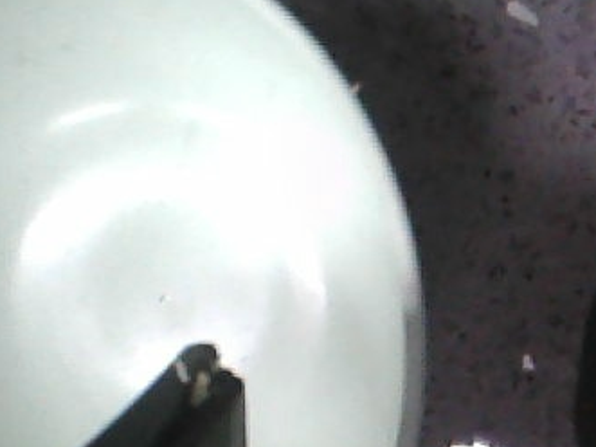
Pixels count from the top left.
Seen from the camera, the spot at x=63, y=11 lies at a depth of 17.0cm.
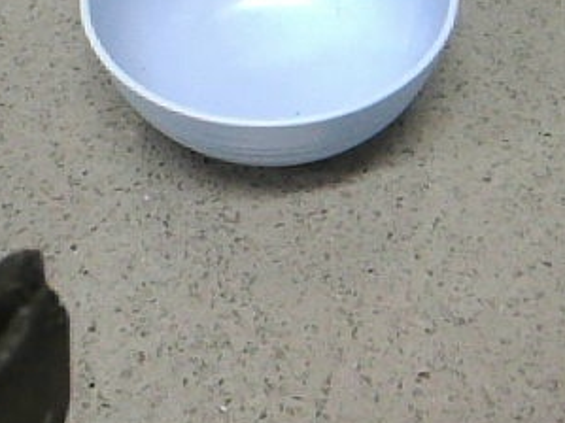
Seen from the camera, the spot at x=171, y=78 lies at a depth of 35.5cm.
